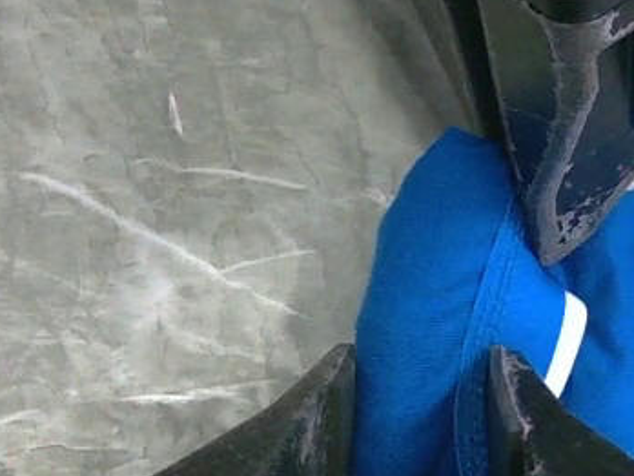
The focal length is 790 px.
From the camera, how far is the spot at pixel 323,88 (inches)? 6 inches
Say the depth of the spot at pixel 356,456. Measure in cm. 13 centimetres
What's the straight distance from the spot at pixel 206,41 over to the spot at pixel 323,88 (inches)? 1 inch
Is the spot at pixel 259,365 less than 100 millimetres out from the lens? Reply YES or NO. NO
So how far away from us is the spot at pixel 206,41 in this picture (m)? 0.16 metres
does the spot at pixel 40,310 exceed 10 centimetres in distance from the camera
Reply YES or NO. YES
